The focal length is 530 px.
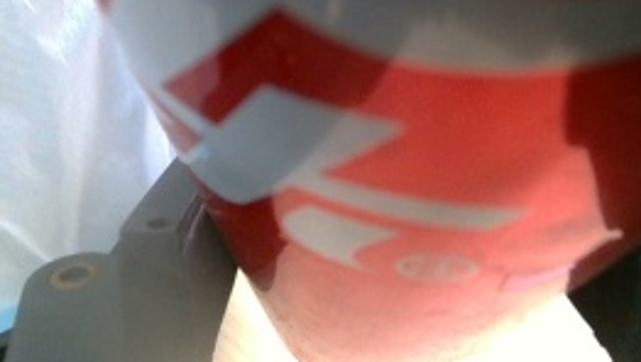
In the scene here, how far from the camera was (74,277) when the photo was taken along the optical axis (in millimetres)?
67

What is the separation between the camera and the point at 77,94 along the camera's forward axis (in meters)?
0.136

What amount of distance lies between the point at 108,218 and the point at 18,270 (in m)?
0.025

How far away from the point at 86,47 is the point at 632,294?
0.426 feet

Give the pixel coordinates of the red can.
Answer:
(461, 89)

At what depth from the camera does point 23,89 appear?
0.405ft

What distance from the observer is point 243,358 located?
32.2 cm

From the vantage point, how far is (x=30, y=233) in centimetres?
14.1

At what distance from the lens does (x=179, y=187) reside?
0.087 meters

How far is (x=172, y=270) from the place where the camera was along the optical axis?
0.241ft

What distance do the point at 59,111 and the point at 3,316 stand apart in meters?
0.057

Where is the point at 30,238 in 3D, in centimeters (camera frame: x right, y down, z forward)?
(-7.5, 1.5, 14.2)

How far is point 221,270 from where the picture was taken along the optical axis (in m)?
0.089

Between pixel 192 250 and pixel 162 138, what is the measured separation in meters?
0.093

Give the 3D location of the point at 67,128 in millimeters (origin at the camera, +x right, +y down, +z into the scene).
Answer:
(-64, -13, 136)
